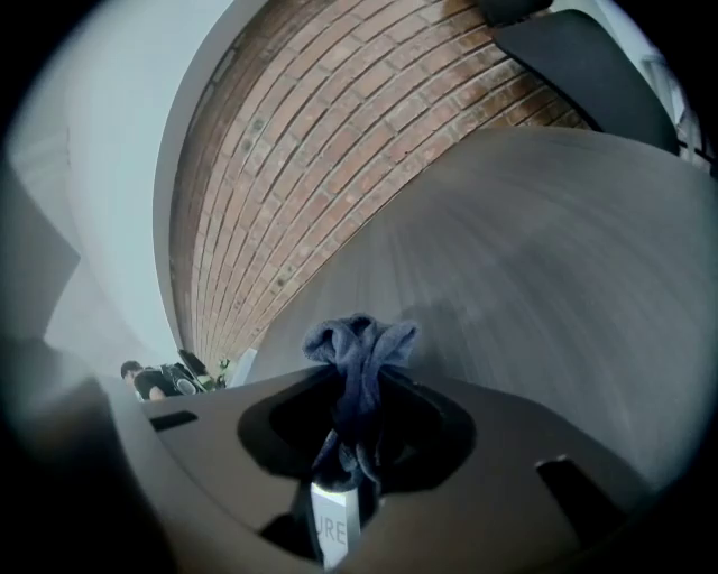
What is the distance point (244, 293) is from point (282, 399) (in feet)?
2.95

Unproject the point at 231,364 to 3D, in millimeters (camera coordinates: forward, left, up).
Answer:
(1231, 1117, -732)

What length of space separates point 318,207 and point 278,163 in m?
0.18

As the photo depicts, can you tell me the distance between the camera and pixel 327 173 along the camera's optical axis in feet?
1.41

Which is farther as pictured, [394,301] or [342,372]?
[394,301]

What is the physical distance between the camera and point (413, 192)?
14.45 inches

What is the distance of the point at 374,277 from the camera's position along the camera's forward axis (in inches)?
11.08

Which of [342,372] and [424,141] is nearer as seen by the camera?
[342,372]

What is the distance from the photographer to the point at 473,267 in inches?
5.55

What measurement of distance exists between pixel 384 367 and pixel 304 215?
0.53m

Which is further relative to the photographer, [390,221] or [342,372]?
[390,221]

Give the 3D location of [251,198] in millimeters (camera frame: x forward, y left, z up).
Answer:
(481, 350, 283)

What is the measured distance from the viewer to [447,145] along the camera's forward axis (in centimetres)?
34.5

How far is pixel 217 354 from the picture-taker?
4.825 ft

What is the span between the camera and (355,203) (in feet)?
1.57

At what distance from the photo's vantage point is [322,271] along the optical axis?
1.915 ft

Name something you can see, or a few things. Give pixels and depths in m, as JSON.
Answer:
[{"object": "cloth", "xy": [357, 360], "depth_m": 0.096}]

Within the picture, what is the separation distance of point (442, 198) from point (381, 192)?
9.59 inches
